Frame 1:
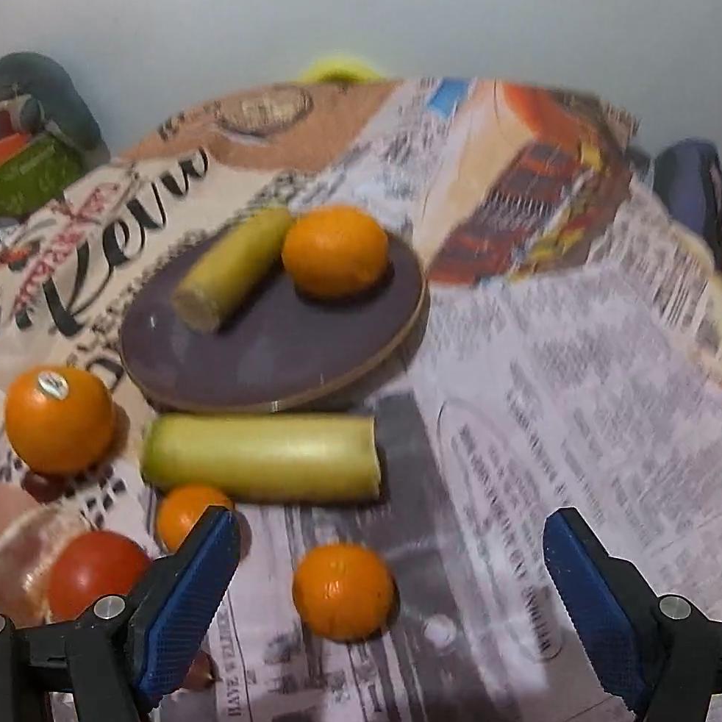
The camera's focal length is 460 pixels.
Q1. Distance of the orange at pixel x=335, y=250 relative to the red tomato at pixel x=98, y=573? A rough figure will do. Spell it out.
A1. Twenty centimetres.

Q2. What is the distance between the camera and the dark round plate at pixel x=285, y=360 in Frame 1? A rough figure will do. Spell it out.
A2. Twenty-five centimetres.

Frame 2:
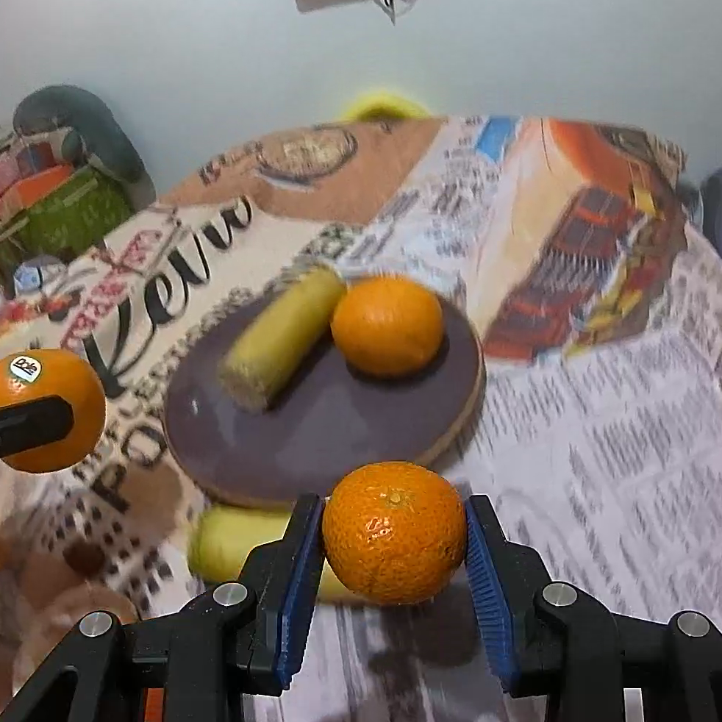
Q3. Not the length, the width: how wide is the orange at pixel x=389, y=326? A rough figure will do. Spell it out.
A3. Six centimetres.

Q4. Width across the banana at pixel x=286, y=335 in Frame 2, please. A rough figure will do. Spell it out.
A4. Four centimetres.

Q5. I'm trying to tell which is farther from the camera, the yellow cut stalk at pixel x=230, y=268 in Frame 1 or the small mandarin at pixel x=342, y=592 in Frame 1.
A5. The yellow cut stalk.

